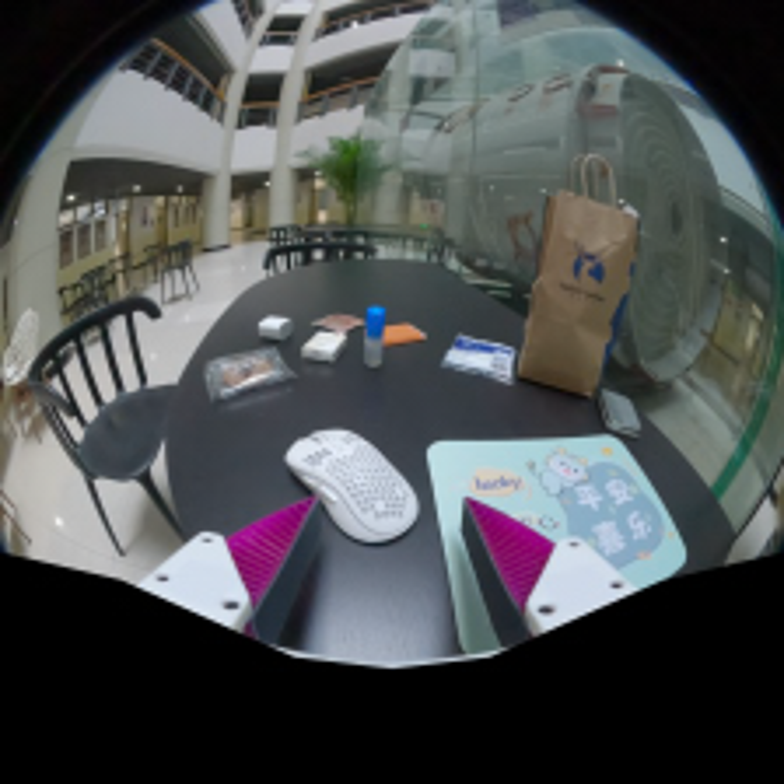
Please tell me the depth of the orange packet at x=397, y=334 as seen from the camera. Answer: 526 mm
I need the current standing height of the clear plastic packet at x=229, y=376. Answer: 15 mm
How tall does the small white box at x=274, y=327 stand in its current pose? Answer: 30 mm
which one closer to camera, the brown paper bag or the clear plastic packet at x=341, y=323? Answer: the brown paper bag
